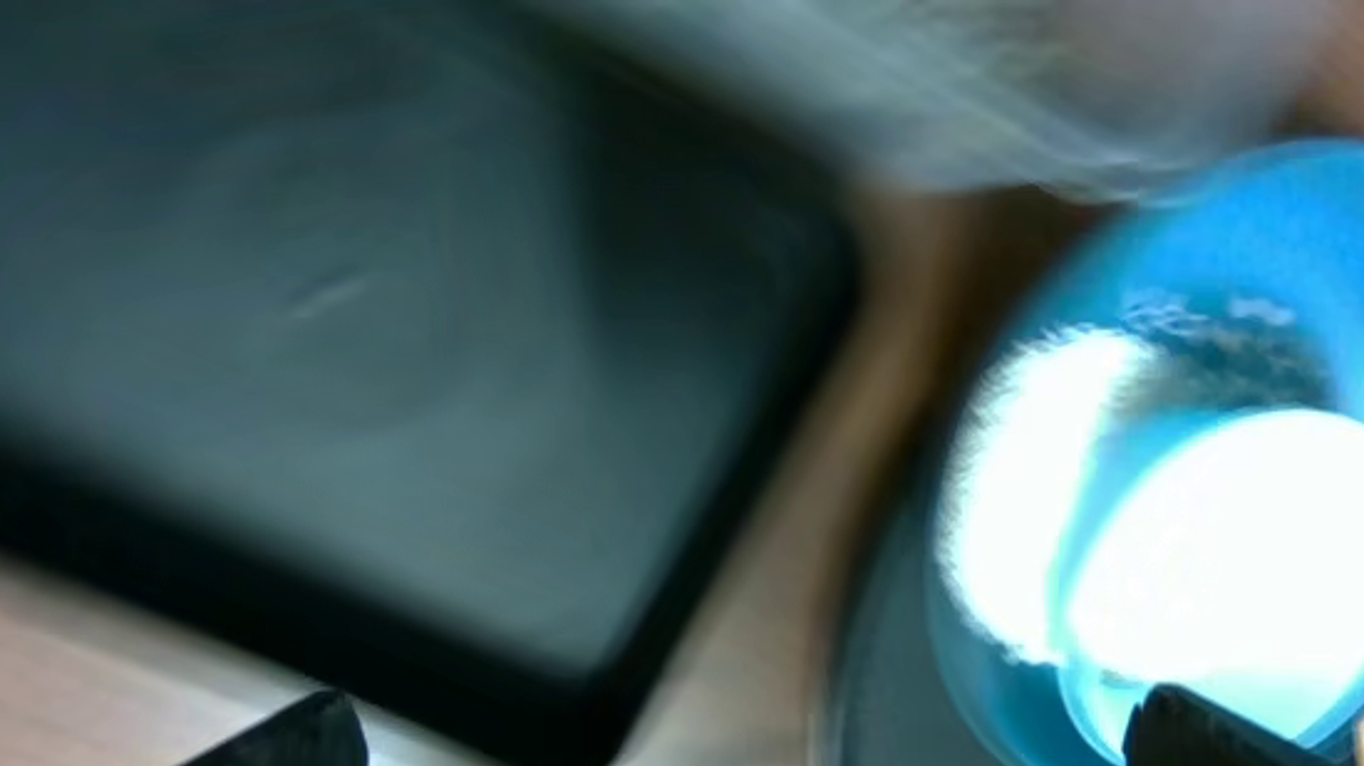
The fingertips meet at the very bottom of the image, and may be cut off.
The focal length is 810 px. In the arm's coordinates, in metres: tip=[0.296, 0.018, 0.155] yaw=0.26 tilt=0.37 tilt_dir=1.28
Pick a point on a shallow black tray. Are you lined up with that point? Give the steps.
Shallow black tray: at (403, 288)
Going straight down, the gripper lands at: (638, 479)
Gap right in the image ≈ -0.068 m
Gap up in the image ≈ 0.059 m
Image right, in the arm's axes = (cos(yaw), sin(yaw)) = (cos(0.26), sin(0.26)) = (0.966, 0.257)
Image up, in the arm's axes = (-sin(yaw), cos(yaw)) = (-0.257, 0.966)
Move = gap right · image right + gap up · image up = -0.068 · (0.966, 0.257) + 0.059 · (-0.257, 0.966) = (-0.081, 0.040) m
Goal = tip + move = (0.296, 0.018) + (-0.081, 0.040) = (0.215, 0.058) m
Distance to move = √((-0.081)² + 0.040²) = 0.090 m
Lined up (within 0.02 m)? 0.090 ≥ 0.02, so no
